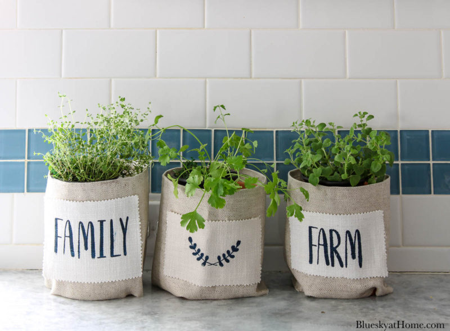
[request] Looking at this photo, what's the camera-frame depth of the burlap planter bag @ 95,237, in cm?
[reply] 76.2
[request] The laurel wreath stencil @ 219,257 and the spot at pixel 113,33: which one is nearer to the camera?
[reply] laurel wreath stencil @ 219,257
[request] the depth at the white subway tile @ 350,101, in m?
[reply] 0.929
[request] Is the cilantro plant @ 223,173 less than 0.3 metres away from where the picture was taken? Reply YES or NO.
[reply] NO
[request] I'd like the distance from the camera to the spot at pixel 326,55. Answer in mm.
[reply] 932
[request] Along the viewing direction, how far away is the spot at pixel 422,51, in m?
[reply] 0.933
